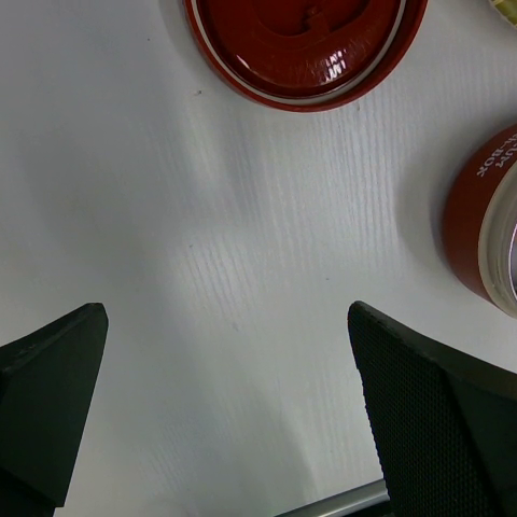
Q: how far is the hand from the red lid @ x=293, y=54 at the finger tips
(in cm) Roughly is fine.
A: 14
Q: Give me the fingertip distance to the red-walled tin @ x=489, y=196. (in cm) Roughly is fine.
A: 16
